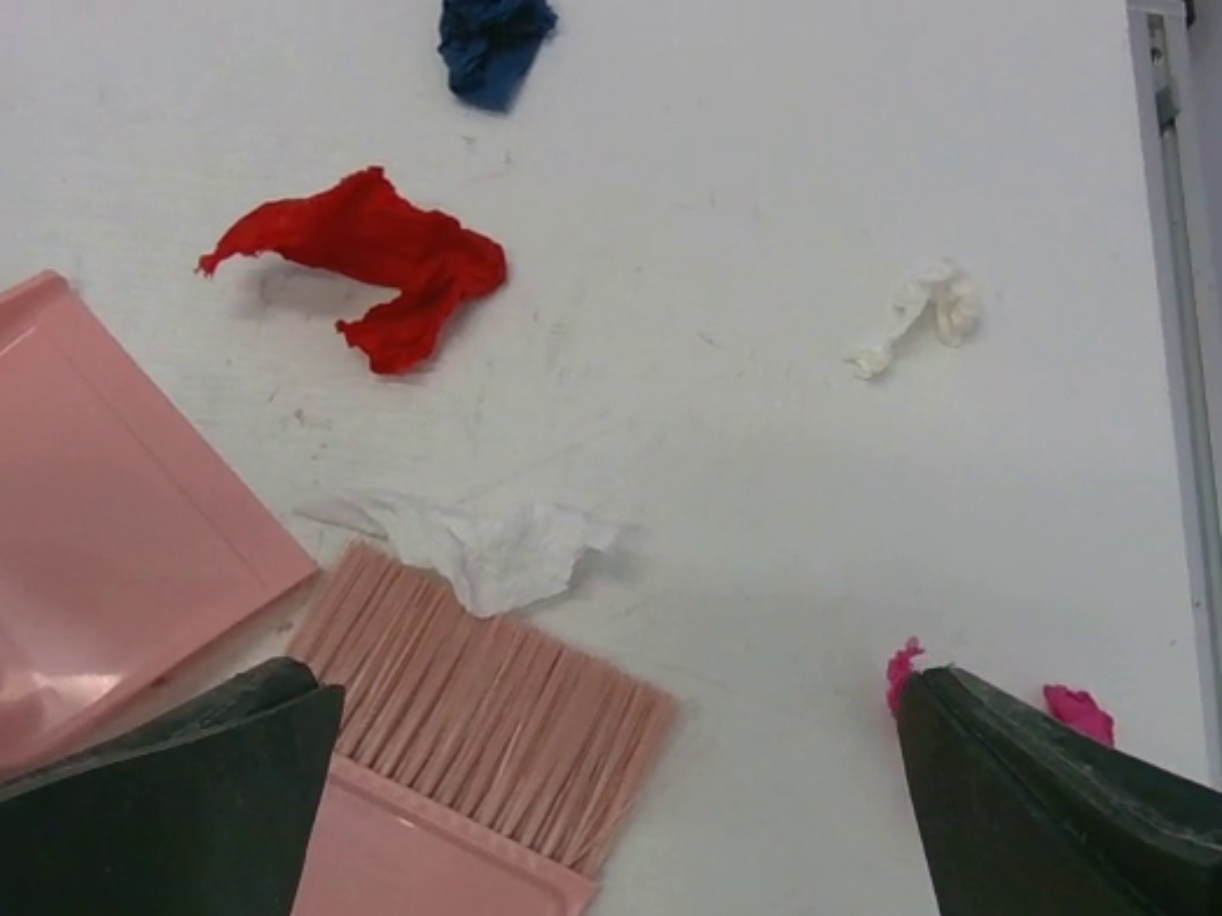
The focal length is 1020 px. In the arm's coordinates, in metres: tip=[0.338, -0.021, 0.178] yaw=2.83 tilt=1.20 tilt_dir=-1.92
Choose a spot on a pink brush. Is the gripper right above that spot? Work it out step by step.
Pink brush: at (498, 741)
Going straight down, the gripper lands at: (571, 796)
Offset right in the picture ~ -0.022 m
Offset up in the picture ~ 0.017 m
Picture right, in the arm's axes = (cos(yaw), sin(yaw)) = (cos(2.83), sin(2.83)) = (-0.952, 0.307)
Picture up, in the arm's axes = (-sin(yaw), cos(yaw)) = (-0.307, -0.952)
Move = offset right * picture right + offset up * picture up = -0.022 * (-0.952, 0.307) + 0.017 * (-0.307, -0.952) = (0.016, -0.023) m
New position = tip + move = (0.338, -0.021) + (0.016, -0.023) = (0.354, -0.044) m
Length of the move = sqrt(0.016**2 + (-0.023)**2) = 0.028 m
Lined up (within 0.02 m)? 0.028 >= 0.02, so no
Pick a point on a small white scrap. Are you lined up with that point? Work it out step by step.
Small white scrap: at (940, 290)
Going straight down, the gripper lands at: (571, 796)
Offset right in the picture ~ 0.130 m
Offset up in the picture ~ 0.178 m
Picture right, in the arm's axes = (cos(yaw), sin(yaw)) = (cos(2.83), sin(2.83)) = (-0.952, 0.307)
Picture up, in the arm's axes = (-sin(yaw), cos(yaw)) = (-0.307, -0.952)
Move = offset right * picture right + offset up * picture up = 0.130 * (-0.952, 0.307) + 0.178 * (-0.307, -0.952) = (-0.178, -0.130) m
New position = tip + move = (0.338, -0.021) + (-0.178, -0.130) = (0.160, -0.151) m
Length of the move = sqrt((-0.178)**2 + (-0.130)**2) = 0.220 m
Lined up (within 0.02 m)? 0.220 >= 0.02, so no
